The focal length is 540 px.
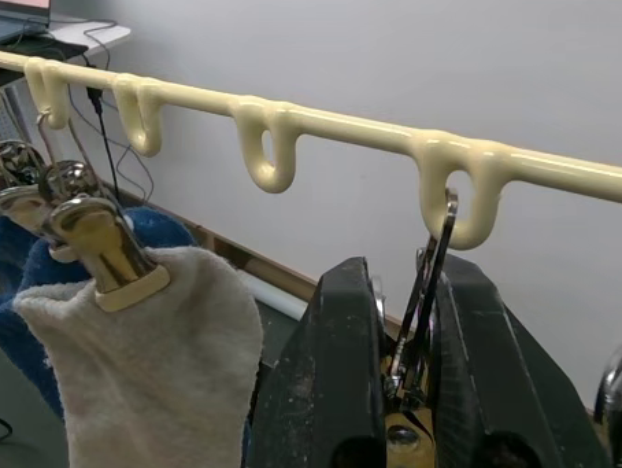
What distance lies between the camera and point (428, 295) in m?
0.087

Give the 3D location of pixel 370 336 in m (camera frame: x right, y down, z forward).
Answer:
(0.008, 0.014, 0.073)

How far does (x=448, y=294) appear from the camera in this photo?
8.0cm

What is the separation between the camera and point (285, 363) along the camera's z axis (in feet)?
0.240

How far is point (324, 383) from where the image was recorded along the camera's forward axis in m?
0.066

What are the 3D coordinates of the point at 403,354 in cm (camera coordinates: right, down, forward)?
(1.6, 2.0, 8.9)

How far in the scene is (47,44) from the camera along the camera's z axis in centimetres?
104.4

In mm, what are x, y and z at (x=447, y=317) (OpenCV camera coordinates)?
(20, 12, 78)

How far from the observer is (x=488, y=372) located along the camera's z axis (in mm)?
66

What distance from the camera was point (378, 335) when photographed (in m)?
0.080

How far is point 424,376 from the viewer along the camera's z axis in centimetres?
8.7

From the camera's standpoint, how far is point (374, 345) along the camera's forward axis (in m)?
0.072
